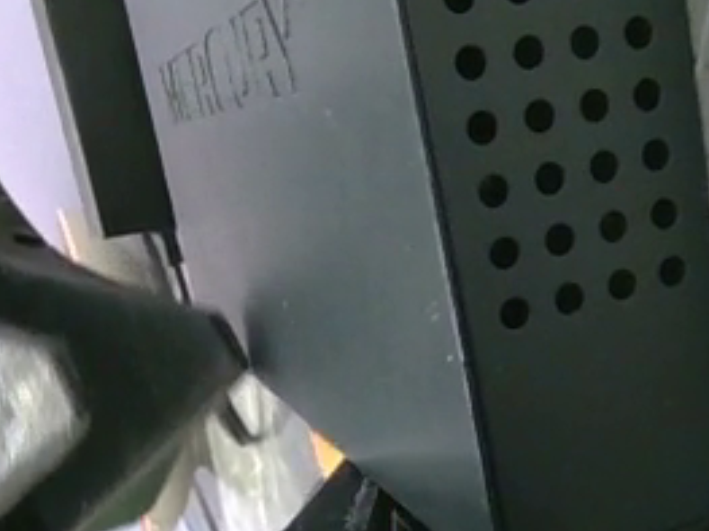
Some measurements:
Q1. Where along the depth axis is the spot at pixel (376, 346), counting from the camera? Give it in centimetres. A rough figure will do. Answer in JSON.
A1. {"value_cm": 11}

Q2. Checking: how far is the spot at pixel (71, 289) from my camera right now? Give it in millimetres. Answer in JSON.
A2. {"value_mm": 211}

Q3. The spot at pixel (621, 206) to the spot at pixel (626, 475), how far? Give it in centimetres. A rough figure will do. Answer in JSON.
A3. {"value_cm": 2}

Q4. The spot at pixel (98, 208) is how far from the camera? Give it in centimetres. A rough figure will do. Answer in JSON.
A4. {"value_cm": 32}

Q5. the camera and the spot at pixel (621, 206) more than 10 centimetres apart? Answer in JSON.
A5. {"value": false}

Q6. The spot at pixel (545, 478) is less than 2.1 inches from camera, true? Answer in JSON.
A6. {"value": false}

